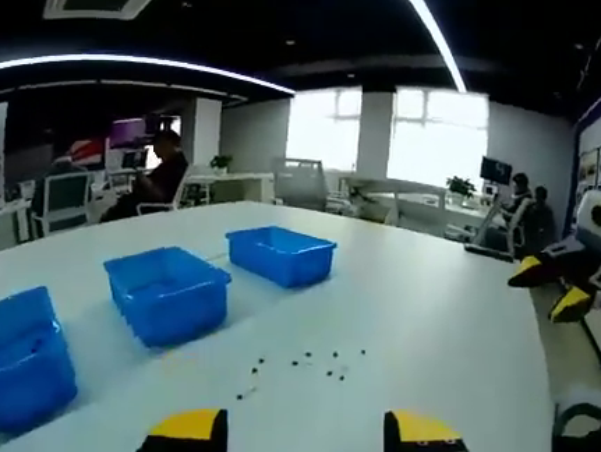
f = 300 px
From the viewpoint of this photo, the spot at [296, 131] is 5.18 m away.
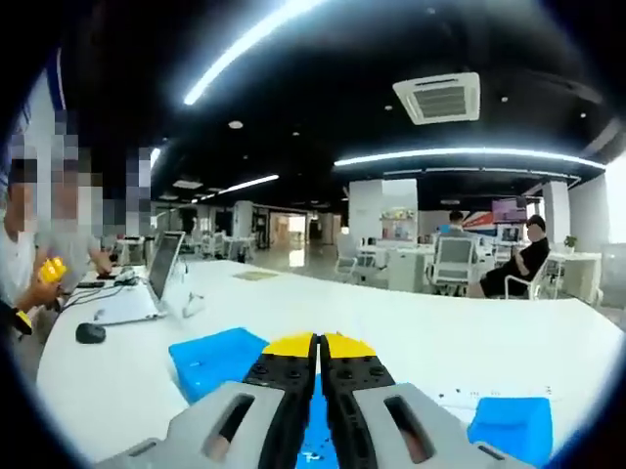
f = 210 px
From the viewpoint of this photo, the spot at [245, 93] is 1.97 m away.
